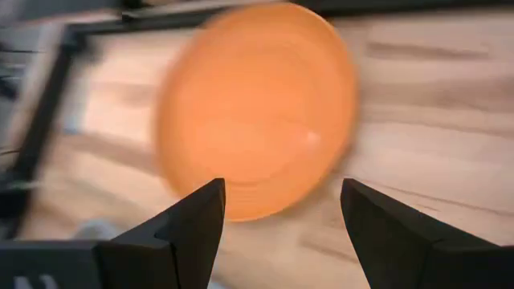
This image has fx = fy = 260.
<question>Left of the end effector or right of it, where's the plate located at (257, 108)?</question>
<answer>Left.</answer>
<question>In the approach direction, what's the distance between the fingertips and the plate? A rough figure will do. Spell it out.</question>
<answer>Twenty centimetres.</answer>
